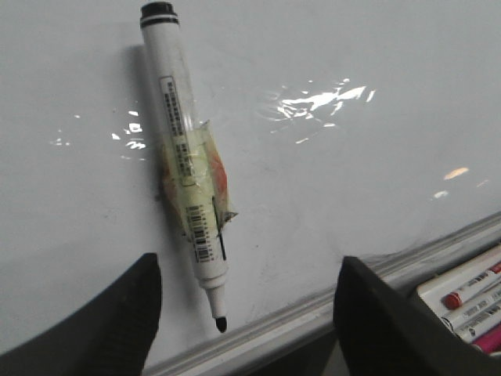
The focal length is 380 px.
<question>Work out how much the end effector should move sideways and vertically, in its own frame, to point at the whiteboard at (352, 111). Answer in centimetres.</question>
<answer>right by 6.3 and up by 2.5</answer>
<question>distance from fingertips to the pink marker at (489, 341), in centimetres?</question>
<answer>38.8</answer>
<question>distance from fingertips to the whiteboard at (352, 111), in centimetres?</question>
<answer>14.6</answer>
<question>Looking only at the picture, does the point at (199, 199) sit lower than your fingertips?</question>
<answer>no</answer>
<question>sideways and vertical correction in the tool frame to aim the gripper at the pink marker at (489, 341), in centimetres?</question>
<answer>right by 24.2 and down by 22.3</answer>
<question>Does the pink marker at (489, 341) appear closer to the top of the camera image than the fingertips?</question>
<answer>no</answer>
